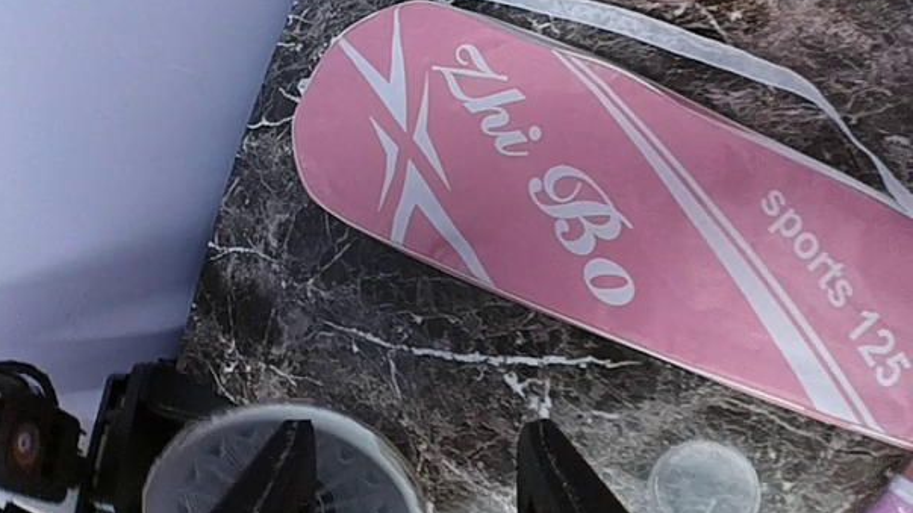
> Is the gripper's fingertip position short of the pink cover at <541, 173> after moving 36 cm forward?
no
> To avoid a collision with the pink cover at <541, 173>, should the gripper sidestep left or right?
left
> Relative to the pale strap at <656, 32>, is the gripper on the right?
no
> Which vertical direction in the frame gets the pale strap at <656, 32> over to the pink cover at <541, 173>?
down
> If the camera-carrying gripper advances 12 cm, do the fingertips travel past the point even with the pale strap at <656, 32>?
no
